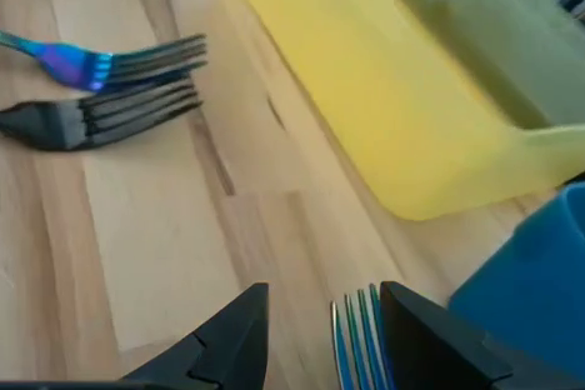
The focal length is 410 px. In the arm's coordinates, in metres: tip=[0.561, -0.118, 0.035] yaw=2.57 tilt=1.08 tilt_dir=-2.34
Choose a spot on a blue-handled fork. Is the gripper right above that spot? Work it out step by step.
Blue-handled fork: at (359, 363)
Spot straight below the gripper: (286, 344)
Error right in the picture ≈ 0.023 m
Error up in the picture ≈ -0.005 m
Picture right, in the arm's axes = (cos(yaw), sin(yaw)) = (cos(2.57), sin(2.57)) = (-0.841, 0.541)
Picture up, in the arm's axes = (-sin(yaw), cos(yaw)) = (-0.541, -0.841)
Move = error right · picture right + error up · picture up = 0.023 · (-0.841, 0.541) + (-0.005) · (-0.541, -0.841) = (-0.017, 0.017) m
New position = tip + move = (0.561, -0.118) + (-0.017, 0.017) = (0.544, -0.101) m
Length of the move = √((-0.017)² + 0.017²) = 0.024 m
Lined up (within 0.02 m)? 0.024 ≥ 0.02, so no
